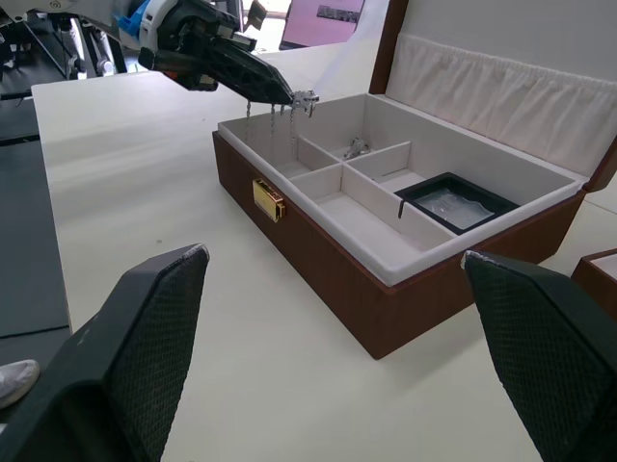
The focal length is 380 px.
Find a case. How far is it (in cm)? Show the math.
Location: (525, 130)
Edges: (288, 260), (569, 57)
Span in pixels = sqrt((569 - 288)^2 + (260 - 57)^2) = 347 px
True span ≈ 23.6 cm
Depth = focal length * true span / span in pixels = 380 * 23.6 / 347 = 25.8 cm
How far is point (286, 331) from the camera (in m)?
0.216
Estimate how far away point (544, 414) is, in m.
0.071
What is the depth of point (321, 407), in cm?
18.0
